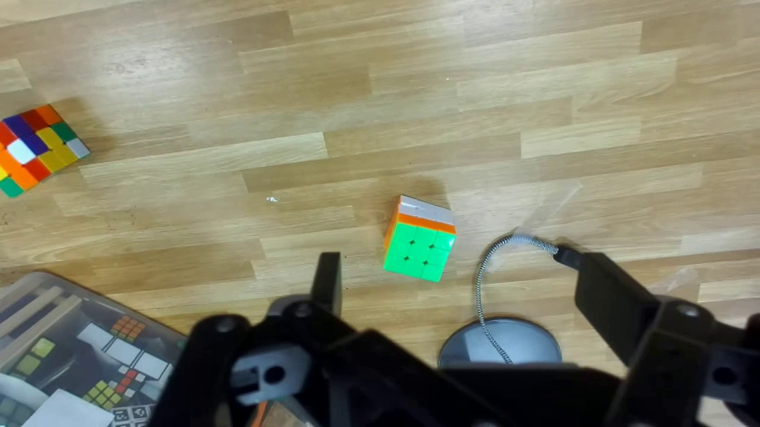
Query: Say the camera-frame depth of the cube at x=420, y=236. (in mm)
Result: 392 millimeters
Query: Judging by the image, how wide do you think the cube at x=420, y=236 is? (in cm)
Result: 6.0 centimeters
